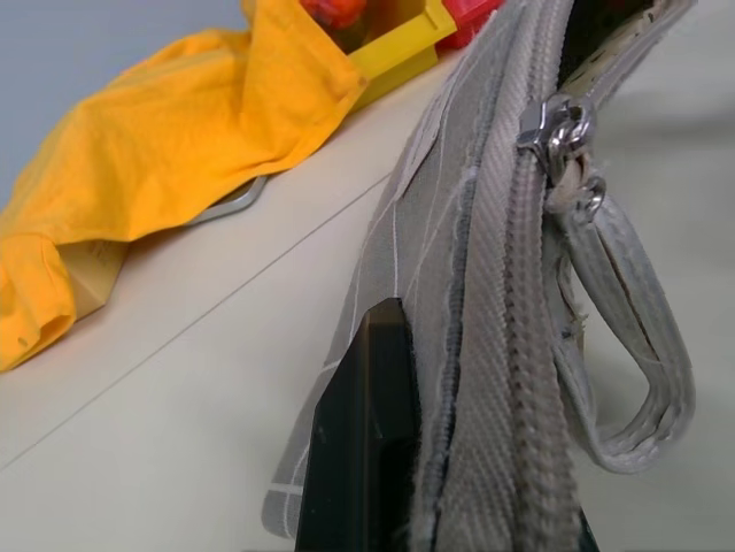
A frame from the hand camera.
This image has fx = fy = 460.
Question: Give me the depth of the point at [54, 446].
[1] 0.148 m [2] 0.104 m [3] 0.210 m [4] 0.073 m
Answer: 3

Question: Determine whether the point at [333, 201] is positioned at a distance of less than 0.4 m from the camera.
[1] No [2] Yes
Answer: 2

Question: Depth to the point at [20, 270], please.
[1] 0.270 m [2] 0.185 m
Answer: 1

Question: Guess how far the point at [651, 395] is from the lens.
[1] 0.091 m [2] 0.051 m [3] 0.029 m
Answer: 1

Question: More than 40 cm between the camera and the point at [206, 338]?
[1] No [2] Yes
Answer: 1

